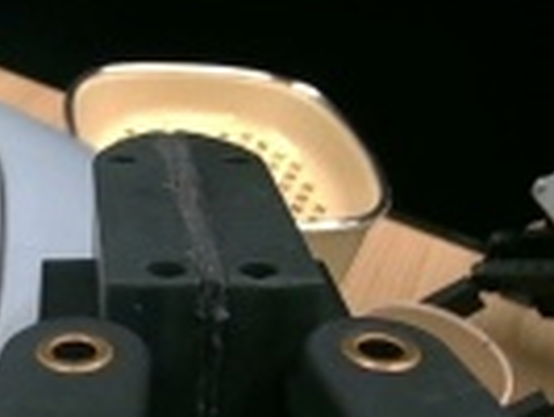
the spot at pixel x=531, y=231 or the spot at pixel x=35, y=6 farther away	spot at pixel x=35, y=6
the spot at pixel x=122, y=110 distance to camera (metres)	0.457
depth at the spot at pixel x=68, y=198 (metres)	0.149
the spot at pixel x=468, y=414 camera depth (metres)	0.075
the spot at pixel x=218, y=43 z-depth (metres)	1.393
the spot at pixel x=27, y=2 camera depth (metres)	1.505
